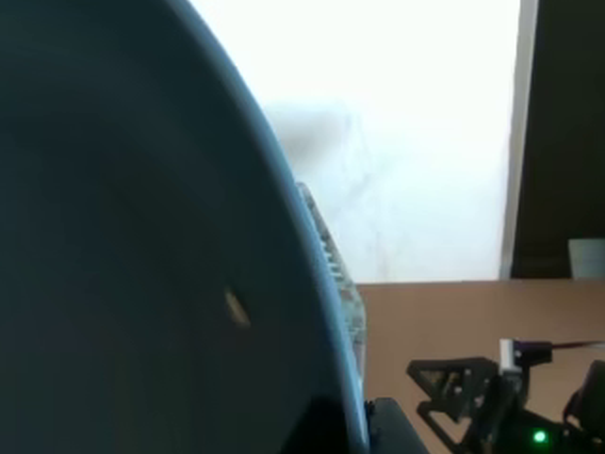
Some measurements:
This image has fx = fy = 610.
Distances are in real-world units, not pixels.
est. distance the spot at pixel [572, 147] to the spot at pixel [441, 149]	86.9 cm
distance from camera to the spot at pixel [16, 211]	14.3 cm
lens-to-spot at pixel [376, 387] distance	120.3 cm
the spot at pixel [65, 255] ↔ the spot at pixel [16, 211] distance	1.5 cm
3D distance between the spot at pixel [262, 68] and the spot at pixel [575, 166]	109.4 cm
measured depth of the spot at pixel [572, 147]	154.8 cm
